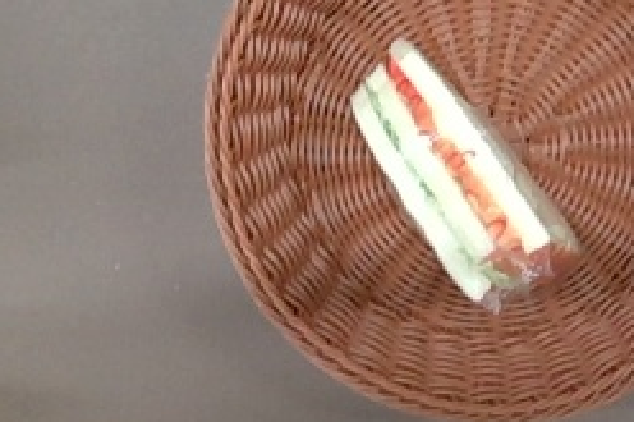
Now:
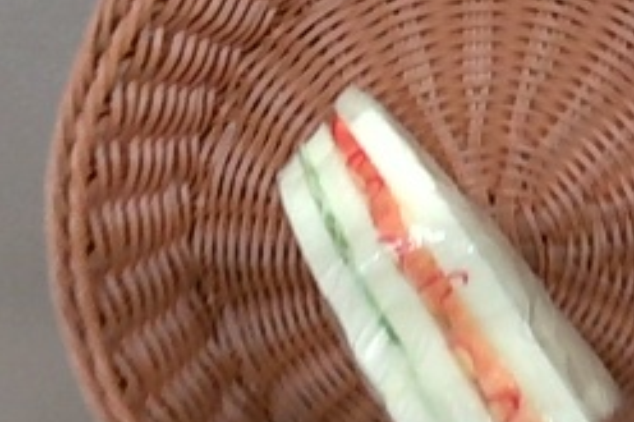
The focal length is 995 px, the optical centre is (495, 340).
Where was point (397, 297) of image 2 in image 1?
[430, 169]
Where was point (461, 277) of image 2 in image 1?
[471, 154]
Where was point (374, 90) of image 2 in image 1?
[413, 41]
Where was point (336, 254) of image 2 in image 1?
[391, 145]
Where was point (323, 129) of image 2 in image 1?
[380, 66]
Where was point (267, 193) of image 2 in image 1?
[342, 111]
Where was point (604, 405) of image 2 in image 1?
[562, 235]
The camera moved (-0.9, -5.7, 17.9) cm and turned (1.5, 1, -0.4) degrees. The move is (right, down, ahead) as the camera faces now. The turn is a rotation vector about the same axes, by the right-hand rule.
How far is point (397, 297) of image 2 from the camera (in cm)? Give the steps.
Same point in image 1: (430, 169)
Lens distortion: small
With the camera's turn undone = (430, 169) rotated by (-1.5, -1, 0.4) degrees = (414, 195)
Disparity in y = 195 - 297 = -102 px
Pixels from centre = 195 - 340 = -145 px
Depth = (focal length × move down - pixels from centre × move ahead) / disparity = (995 × (-5.7) - (-145) × 17.9) / (-102) = (-5671.5 - (-2595.5)) / (-102) = -3076 / (-102) = 30.2 cm
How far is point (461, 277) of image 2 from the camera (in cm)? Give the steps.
Same point in image 1: (471, 154)
Lens distortion: small
With the camera's turn undone = (471, 154) rotated by (-1.5, -1, 0.4) degrees = (455, 181)
Disparity in y = 181 - 277 = -96 px
Pixels from centre = 181 - 340 = -159 px
Depth = (focal length × move down - pixels from centre × move ahead) / disparity = (995 × (-5.7) - (-159) × 17.9) / (-96) = (-5671.5 - (-2846.1)) / (-96) = -2825.4 / (-96) = 29.4 cm
